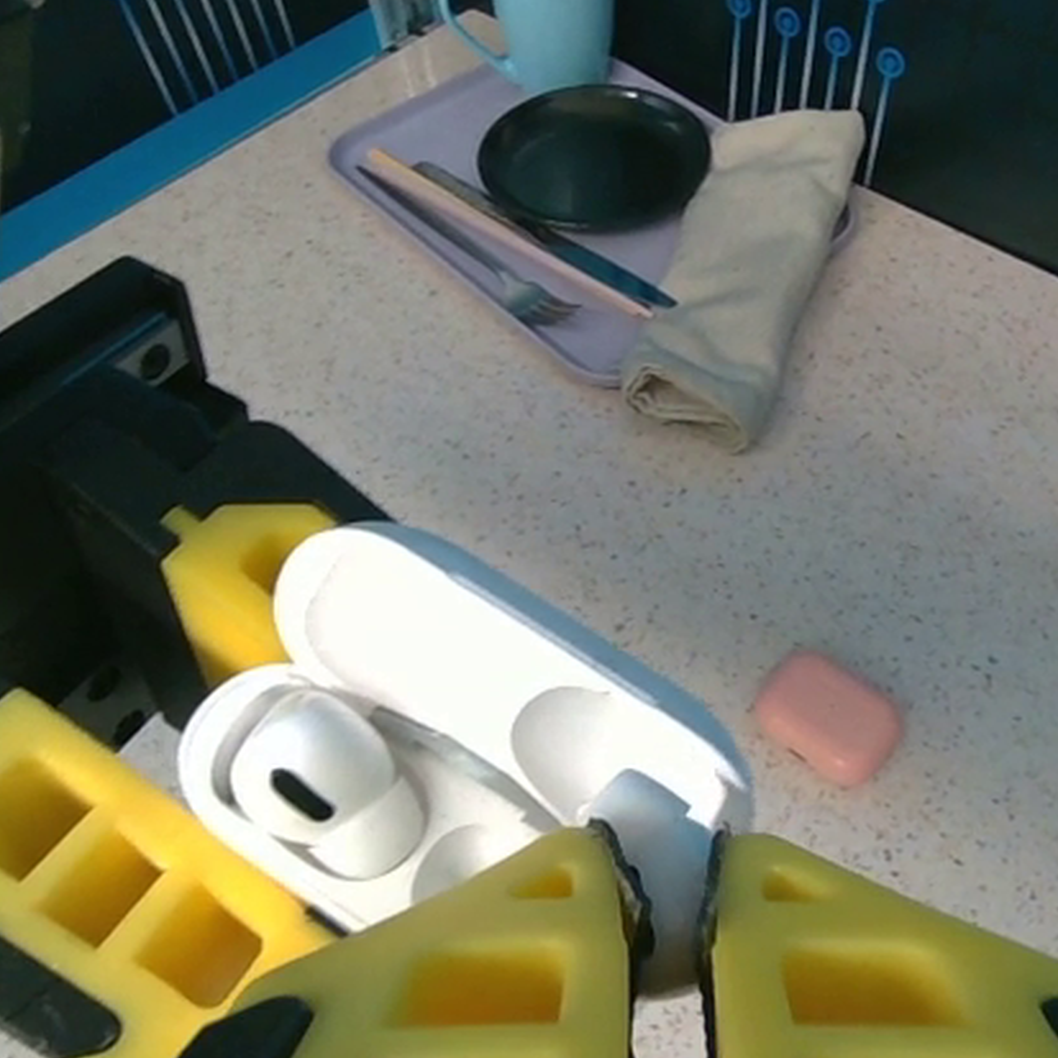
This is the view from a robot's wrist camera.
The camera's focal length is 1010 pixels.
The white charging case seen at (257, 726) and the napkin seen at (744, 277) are 49.3 cm apart.
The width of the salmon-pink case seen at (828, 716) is 6.1 cm.
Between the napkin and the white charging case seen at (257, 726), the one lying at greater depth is the napkin.
